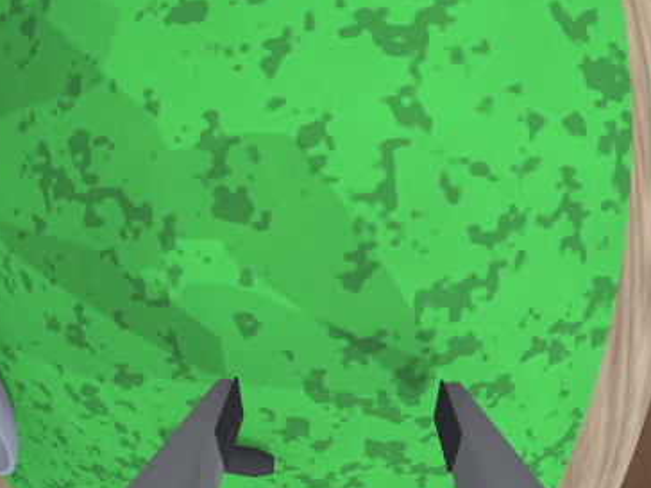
(1) what is distance of the spot at pixel x=177, y=167 to the camera
Solution: About 0.109 metres
(2) what is distance of the spot at pixel x=295, y=344 to the camera
Solution: About 0.124 metres
(3) what is distance of the spot at pixel x=503, y=360 to the camera
Solution: About 0.120 metres
(4) what is distance of the spot at pixel x=347, y=161 to the camera
Solution: About 0.105 metres
(5) what is distance of the spot at pixel x=54, y=177 to the camera
Solution: About 0.114 metres
(6) what is distance of the spot at pixel x=172, y=297 to the camera
Solution: About 0.123 metres
